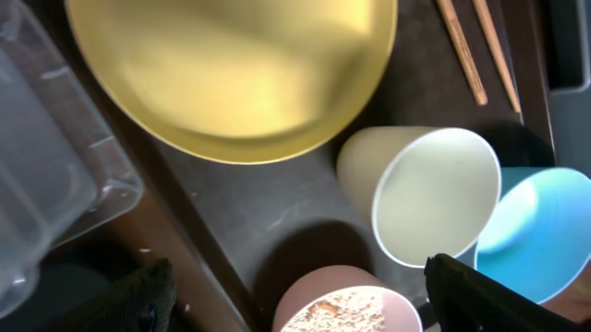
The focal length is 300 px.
Should a hand pushing the cup toward the gripper rest on its right side, camera's view? Answer in JSON. Answer: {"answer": "yes"}
Quick one, camera's view: which side of the cup is closer to the gripper, left or right? Answer in JSON. Answer: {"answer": "left"}
